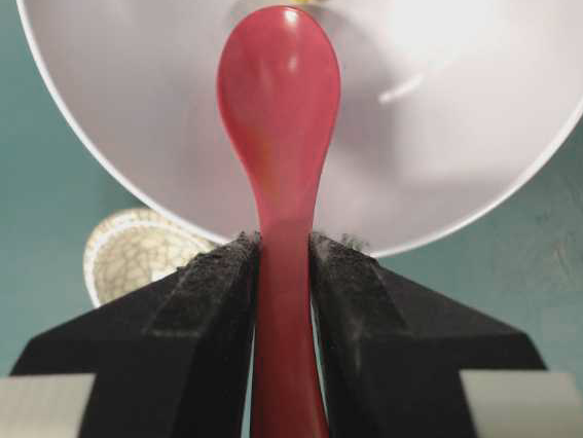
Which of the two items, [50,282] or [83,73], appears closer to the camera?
[83,73]

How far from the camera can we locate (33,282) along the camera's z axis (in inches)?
12.27

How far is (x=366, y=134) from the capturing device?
0.219 meters

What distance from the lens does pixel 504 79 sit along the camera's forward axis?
0.199 meters

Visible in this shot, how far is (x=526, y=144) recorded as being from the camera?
189 millimetres

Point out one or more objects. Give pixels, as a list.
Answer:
- red spoon [280, 117]

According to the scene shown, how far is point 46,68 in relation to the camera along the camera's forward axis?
17.7cm

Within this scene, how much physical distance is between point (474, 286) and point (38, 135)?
0.190 metres

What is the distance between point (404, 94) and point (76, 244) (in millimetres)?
162

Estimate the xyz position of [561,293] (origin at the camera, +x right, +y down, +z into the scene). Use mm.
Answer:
(112, 31, 277)

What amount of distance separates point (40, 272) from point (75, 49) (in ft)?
0.506

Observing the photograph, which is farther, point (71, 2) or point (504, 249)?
point (504, 249)

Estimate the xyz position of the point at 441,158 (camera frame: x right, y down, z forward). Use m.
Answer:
(0.047, -0.019, 0.208)

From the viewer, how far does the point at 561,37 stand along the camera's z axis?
181 mm

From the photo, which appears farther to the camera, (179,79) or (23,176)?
(23,176)

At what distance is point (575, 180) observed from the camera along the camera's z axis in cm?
25.2

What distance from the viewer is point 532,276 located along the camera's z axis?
275 millimetres
